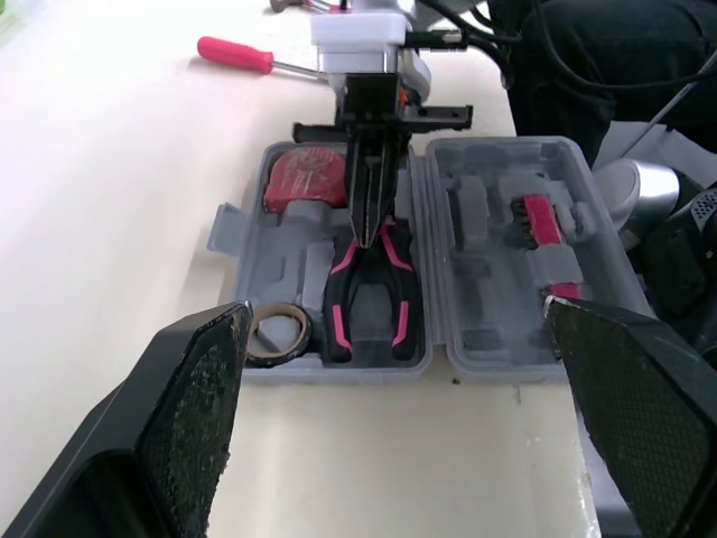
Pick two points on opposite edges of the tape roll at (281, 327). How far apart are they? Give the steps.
Real size ~ 3.6 cm
Edge pixels: (277, 364), (284, 303)
Apparent size = sqrt((284 - 277)**2 + (364 - 303)**2) = 61 px
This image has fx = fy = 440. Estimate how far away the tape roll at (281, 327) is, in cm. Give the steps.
Depth = focal length * real size / apparent size = 440 * 3.6 / 61 = 26.0 cm
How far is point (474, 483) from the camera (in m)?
0.21
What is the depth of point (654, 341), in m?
0.07
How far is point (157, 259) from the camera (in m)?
0.31
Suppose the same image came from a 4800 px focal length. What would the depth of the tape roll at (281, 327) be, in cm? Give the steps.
Depth = focal length * real size / apparent size = 4800 * 3.6 / 61 = 283.3 cm
